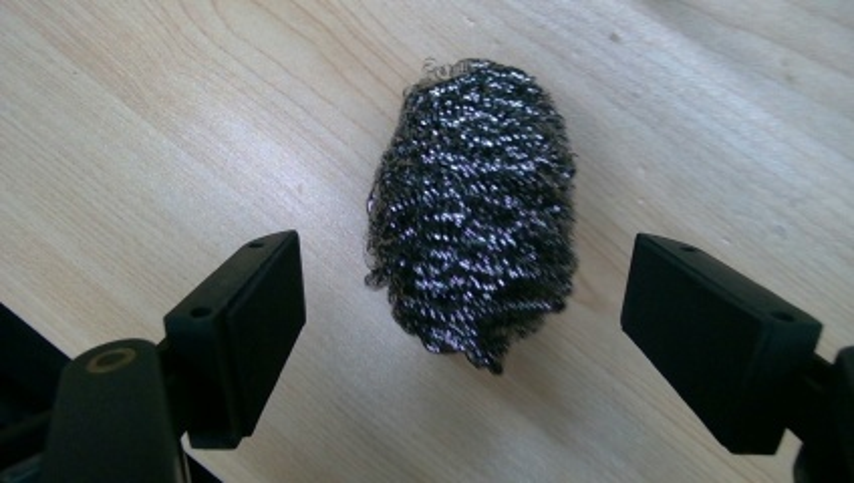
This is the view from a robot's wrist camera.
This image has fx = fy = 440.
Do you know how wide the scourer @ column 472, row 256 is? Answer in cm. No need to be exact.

4 centimetres

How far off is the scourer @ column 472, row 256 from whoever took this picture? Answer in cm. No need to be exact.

9 centimetres

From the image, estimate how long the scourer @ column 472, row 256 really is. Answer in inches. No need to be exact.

3 inches

